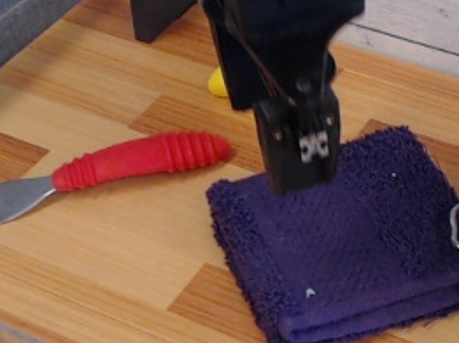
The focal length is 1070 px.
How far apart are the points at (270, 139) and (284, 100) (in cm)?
1.9
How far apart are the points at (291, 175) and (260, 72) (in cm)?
6.6
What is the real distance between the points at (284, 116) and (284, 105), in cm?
0.4
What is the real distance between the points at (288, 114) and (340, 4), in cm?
4.6
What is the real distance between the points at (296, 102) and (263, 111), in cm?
1.6
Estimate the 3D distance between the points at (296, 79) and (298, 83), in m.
0.002
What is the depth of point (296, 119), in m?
0.380
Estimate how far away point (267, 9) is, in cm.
37.5
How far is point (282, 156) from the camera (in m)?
0.390
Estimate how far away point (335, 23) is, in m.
0.384
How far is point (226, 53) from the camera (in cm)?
43.3
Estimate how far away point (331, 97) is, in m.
0.379
